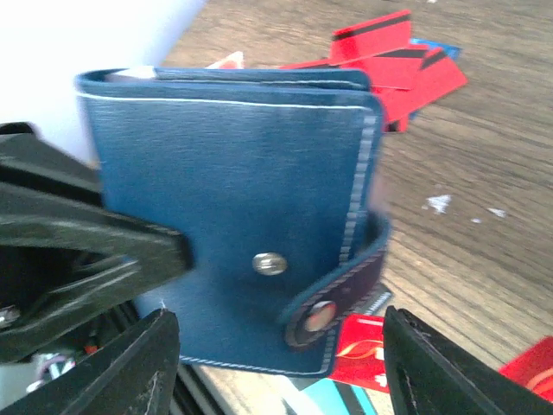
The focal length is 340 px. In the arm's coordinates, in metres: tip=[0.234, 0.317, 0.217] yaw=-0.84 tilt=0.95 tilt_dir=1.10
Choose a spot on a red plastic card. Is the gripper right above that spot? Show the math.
Red plastic card: pixel (386, 34)
Where the gripper would land: (312, 335)
Error right in the image ≈ 0.034 m
Error up in the image ≈ 0.316 m
Image right, in the arm's axes = (cos(yaw), sin(yaw)) = (cos(-0.84), sin(-0.84)) = (0.667, -0.745)
Image up, in the arm's axes = (-sin(yaw), cos(yaw)) = (0.745, 0.667)
Move = error right × image right + error up × image up = 0.034 × (0.667, -0.745) + 0.316 × (0.745, 0.667) = (0.258, 0.185) m
New position = tip + move = (0.234, 0.317) + (0.258, 0.185) = (0.492, 0.502) m
Distance to move = √(0.258² + 0.185²) = 0.317 m
Lined up (within 0.02 m)? 0.317 ≥ 0.02, so no
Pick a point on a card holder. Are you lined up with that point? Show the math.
Card holder: pixel (252, 162)
Where the gripper would land: (312, 335)
Error right in the image ≈ 0.006 m, after correcting for the viewing angle (in raw pixels, the point is left of the landing spot)
Error up in the image ≈ 0.037 m
Image right, in the arm's axes = (cos(yaw), sin(yaw)) = (cos(-0.84), sin(-0.84)) = (0.667, -0.745)
Image up, in the arm's axes = (-sin(yaw), cos(yaw)) = (0.745, 0.667)
Move = error right × image right + error up × image up = 0.006 × (0.667, -0.745) + 0.037 × (0.745, 0.667) = (0.032, 0.020) m
New position = tip + move = (0.234, 0.317) + (0.032, 0.020) = (0.266, 0.337) m
Distance to move = √(0.032² + 0.020²) = 0.038 m
Lined up (within 0.02 m)? 0.038 ≥ 0.02, so no
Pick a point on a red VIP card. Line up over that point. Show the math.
Red VIP card: pixel (359, 356)
Where the gripper would land: (312, 335)
Error right in the image ≈ -0.029 m, after correcting for the viewing angle (in raw pixels, the point is right of the landing spot)
Error up in the image ≈ -0.005 m
Image right, in the arm's axes = (cos(yaw), sin(yaw)) = (cos(-0.84), sin(-0.84)) = (0.667, -0.745)
Image up, in the arm's axes = (-sin(yaw), cos(yaw)) = (0.745, 0.667)
Move = error right × image right + error up × image up = -0.029 × (0.667, -0.745) + (-0.005) × (0.745, 0.667) = (-0.023, 0.018) m
New position = tip + move = (0.234, 0.317) + (-0.023, 0.018) = (0.211, 0.335) m
Distance to move = √((-0.023)² + 0.018²) = 0.029 m
Lined up before the move (within 0.02 m)? 0.029 ≥ 0.02, so no
